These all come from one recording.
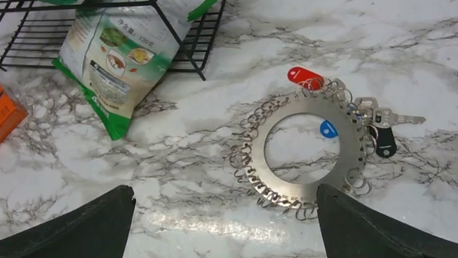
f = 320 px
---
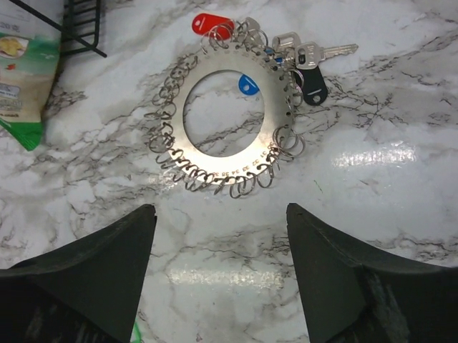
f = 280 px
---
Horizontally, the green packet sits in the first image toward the left.
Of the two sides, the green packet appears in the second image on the left.
